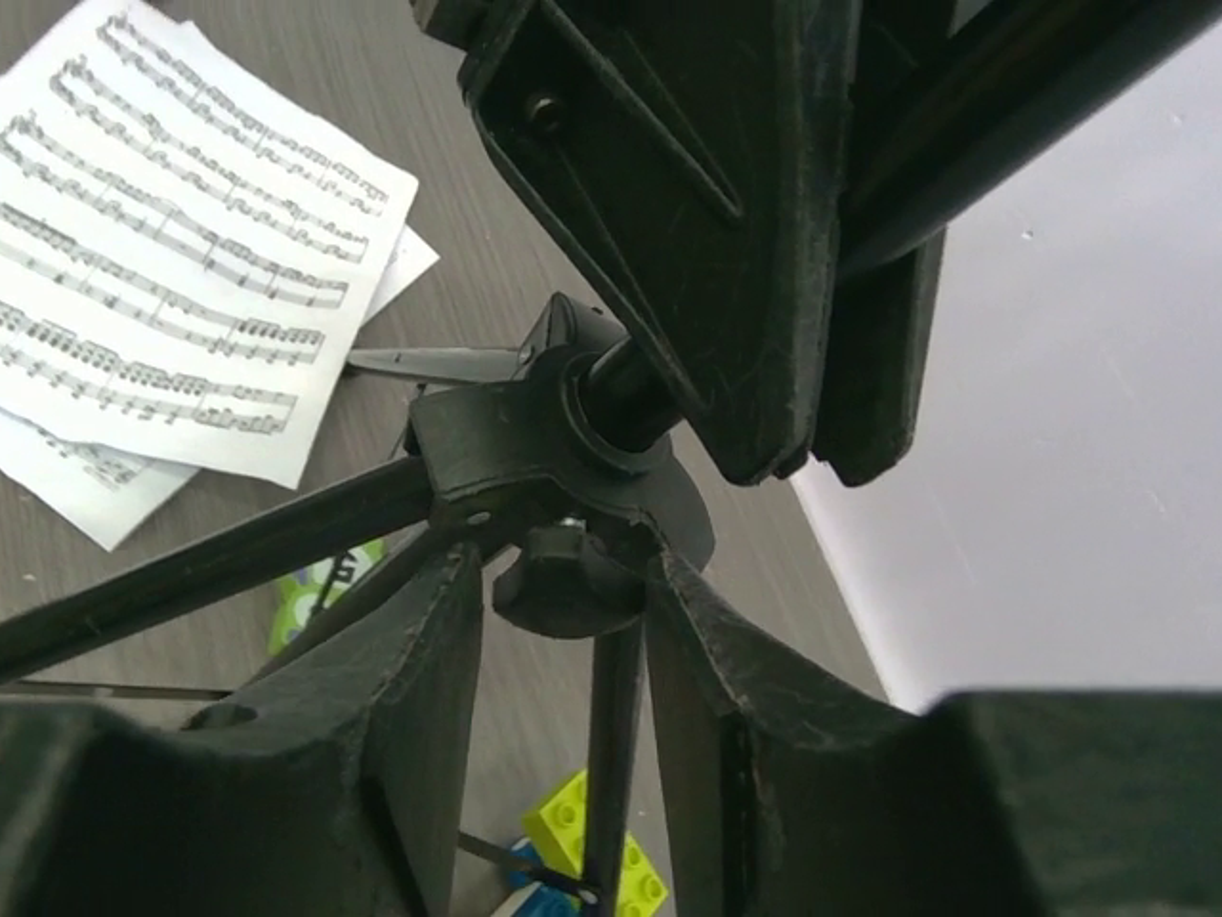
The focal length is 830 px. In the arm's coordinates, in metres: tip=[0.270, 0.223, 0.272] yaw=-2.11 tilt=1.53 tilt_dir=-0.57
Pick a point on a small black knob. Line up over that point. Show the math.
Small black knob: at (569, 583)
Spot straight below the gripper: (559, 568)
Offset right in the picture: about 0.003 m
Offset up in the picture: about -0.002 m
Picture right, in the arm's axes = (cos(yaw), sin(yaw)) = (cos(-2.11), sin(-2.11)) = (-0.513, -0.858)
Picture up, in the arm's axes = (-sin(yaw), cos(yaw)) = (0.858, -0.513)
Move = offset right * picture right + offset up * picture up = 0.003 * (-0.513, -0.858) + (-0.002) * (0.858, -0.513) = (-0.003, -0.002) m
Target = tip + move = (0.270, 0.223) + (-0.003, -0.002) = (0.267, 0.221) m
Length of the move = sqrt((-0.003)^2 + (-0.002)^2) = 0.004 m
Already lined up (within 0.02 m)? 0.004 < 0.02, so yes
